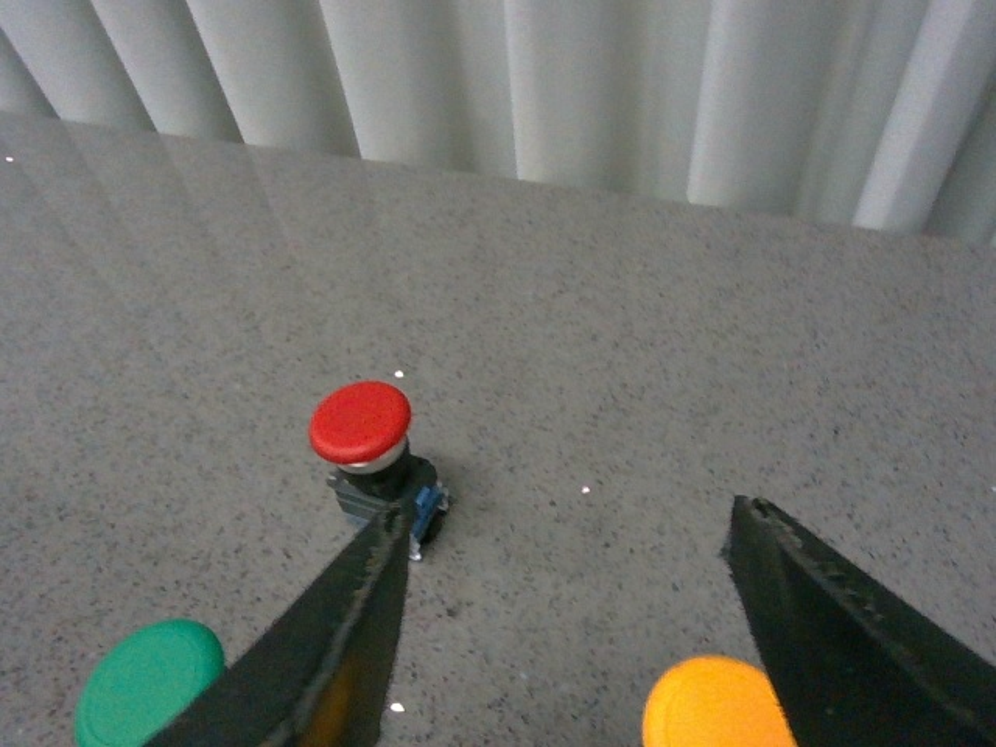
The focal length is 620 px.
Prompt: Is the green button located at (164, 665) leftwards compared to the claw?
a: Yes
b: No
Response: a: Yes

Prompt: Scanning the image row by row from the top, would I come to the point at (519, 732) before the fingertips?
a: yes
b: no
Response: b: no

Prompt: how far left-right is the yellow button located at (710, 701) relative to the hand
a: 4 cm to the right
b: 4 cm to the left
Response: a: 4 cm to the right

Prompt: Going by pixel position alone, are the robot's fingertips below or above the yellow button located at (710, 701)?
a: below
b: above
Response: b: above

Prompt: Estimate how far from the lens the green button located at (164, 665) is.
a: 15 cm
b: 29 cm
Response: a: 15 cm

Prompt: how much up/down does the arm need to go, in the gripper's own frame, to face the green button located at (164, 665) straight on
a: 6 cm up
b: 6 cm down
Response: b: 6 cm down

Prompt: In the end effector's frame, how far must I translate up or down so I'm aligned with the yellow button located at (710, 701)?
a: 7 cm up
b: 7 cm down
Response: b: 7 cm down

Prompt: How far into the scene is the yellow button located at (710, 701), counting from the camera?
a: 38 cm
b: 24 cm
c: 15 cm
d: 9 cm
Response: c: 15 cm

